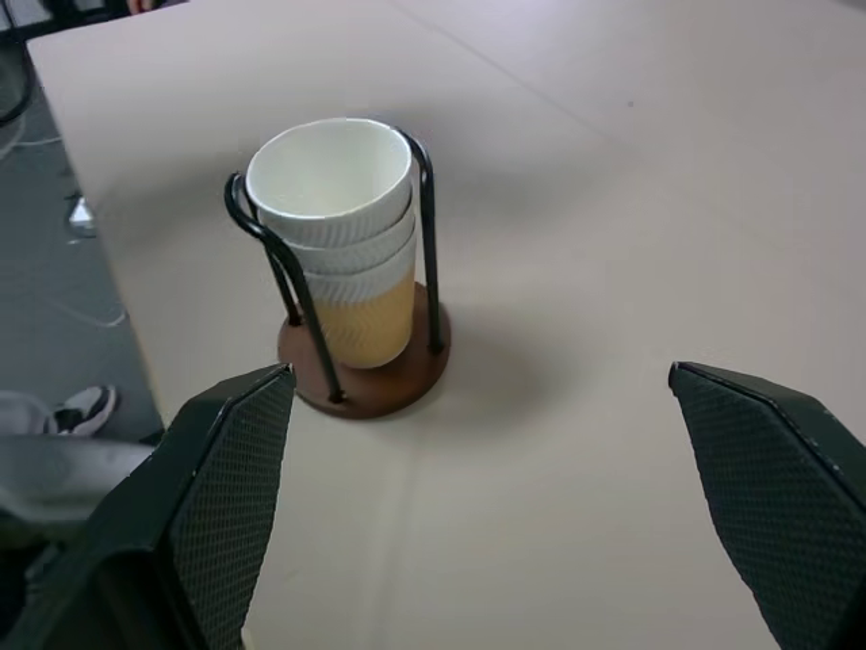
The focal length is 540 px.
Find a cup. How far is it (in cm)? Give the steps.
Position in the image: (329, 183)
Endpoints: (246, 182), (410, 182)
Span in pixels = 410 − 246 = 164 px
True span ≈ 6.8 cm
Distance from the camera = focal length × true span ÷ span in pixels = 540 × 6.8 ÷ 164 = 22.4 cm
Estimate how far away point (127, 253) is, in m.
0.38
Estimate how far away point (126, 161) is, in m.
0.44
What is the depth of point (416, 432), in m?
0.28
